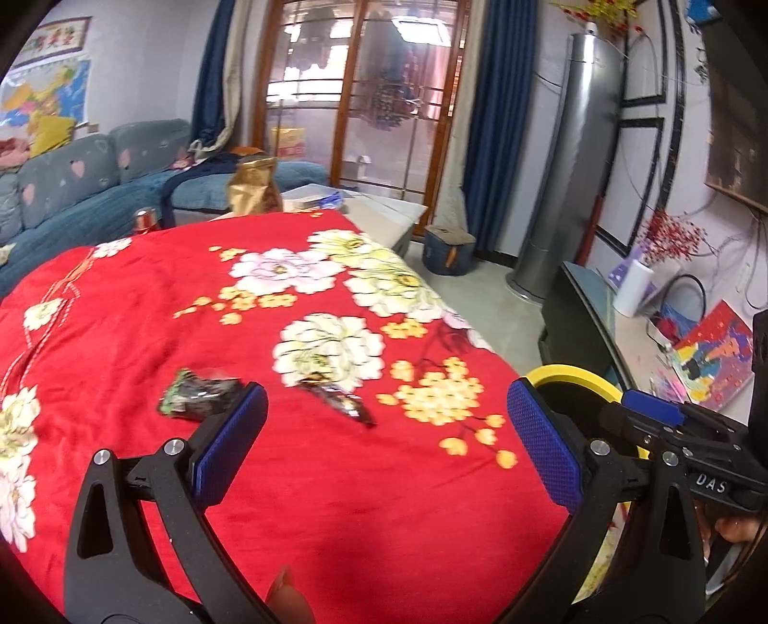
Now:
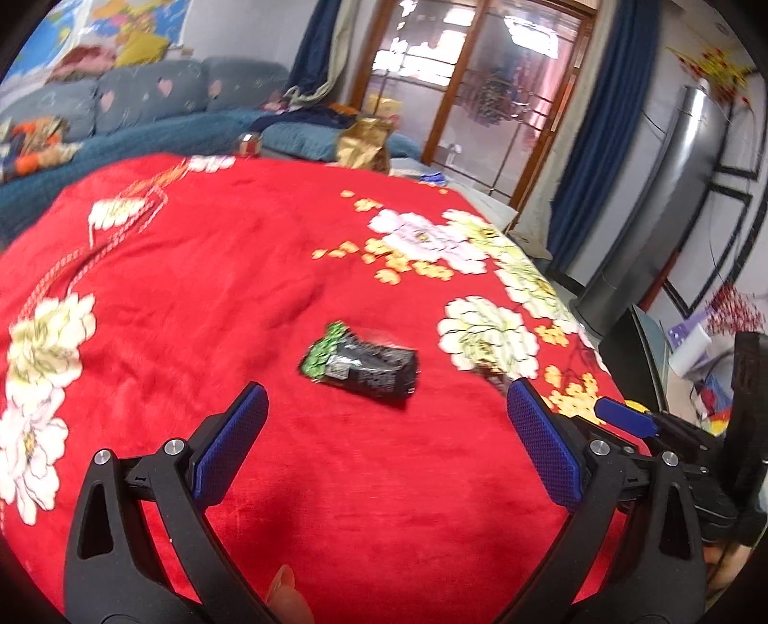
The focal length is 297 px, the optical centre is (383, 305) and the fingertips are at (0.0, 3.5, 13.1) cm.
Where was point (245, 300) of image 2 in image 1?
[125, 366]
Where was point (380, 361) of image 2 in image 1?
[206, 392]
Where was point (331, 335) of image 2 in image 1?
[178, 379]
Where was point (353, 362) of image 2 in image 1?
[187, 397]
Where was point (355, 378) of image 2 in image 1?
[189, 409]
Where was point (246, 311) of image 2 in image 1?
[126, 374]
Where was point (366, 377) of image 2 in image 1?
[193, 407]
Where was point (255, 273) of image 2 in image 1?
[131, 343]
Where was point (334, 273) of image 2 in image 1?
[186, 328]
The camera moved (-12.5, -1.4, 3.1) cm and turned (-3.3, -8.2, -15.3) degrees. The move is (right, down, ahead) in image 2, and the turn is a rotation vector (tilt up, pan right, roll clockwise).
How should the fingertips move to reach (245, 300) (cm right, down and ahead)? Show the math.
Same point in image 1: (125, 366)
Lens distortion: too large to triangulate
Depth by eye ≈ 21.0 cm
Right of the camera ≈ -10.6 cm
Down from the camera ≈ -0.4 cm
Offset = (right, down, depth) - fingertips = (-10.6, -0.4, 21.0) - (0.0, 3.5, 13.1) = (-10.6, -3.9, 7.9) cm
Between the fingers? no
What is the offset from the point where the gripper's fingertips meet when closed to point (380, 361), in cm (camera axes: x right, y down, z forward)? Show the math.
Same point in image 1: (206, 392)
Lens distortion: too large to triangulate
Depth by eye ≈ 19.4 cm
Right of the camera = (x - centre x) × depth / focal length = (380 - 383) × 19.4 / 297 = -0.2 cm
Down from the camera = (y - centre y) × depth / focal length = (361 - 305) × 19.4 / 297 = 3.7 cm
Offset = (right, down, depth) - fingertips = (-0.2, 3.7, 19.4) - (0.0, 3.5, 13.1) = (-0.2, 0.2, 6.3) cm
Between the fingers? no
